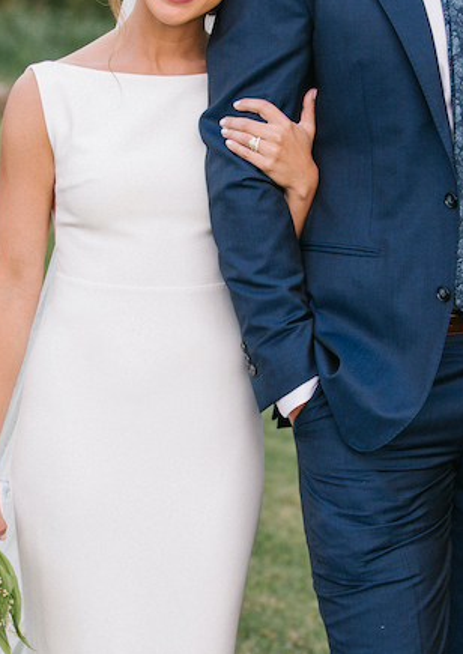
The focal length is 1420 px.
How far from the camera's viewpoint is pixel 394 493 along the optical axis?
263cm

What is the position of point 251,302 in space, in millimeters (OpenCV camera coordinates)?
(38, -45, 2652)

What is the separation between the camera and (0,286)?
2.88m

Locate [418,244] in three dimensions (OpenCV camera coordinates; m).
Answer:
(0.35, -0.15, 2.64)

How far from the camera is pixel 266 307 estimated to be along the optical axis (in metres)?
2.64

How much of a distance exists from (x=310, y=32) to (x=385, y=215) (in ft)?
1.23

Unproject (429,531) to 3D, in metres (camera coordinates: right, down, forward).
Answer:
(0.37, 0.39, 2.68)

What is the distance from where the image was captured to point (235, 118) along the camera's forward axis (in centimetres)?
269

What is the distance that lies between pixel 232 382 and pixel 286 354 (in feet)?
0.87

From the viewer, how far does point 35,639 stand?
3007 millimetres

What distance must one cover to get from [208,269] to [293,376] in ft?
1.07

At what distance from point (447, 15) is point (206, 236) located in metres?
0.63

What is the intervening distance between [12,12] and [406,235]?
48.7 feet

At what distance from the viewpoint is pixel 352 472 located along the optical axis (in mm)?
2632

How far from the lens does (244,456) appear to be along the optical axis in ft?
9.57

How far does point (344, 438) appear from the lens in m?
2.63

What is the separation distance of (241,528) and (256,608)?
210 cm

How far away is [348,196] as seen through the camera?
8.85ft
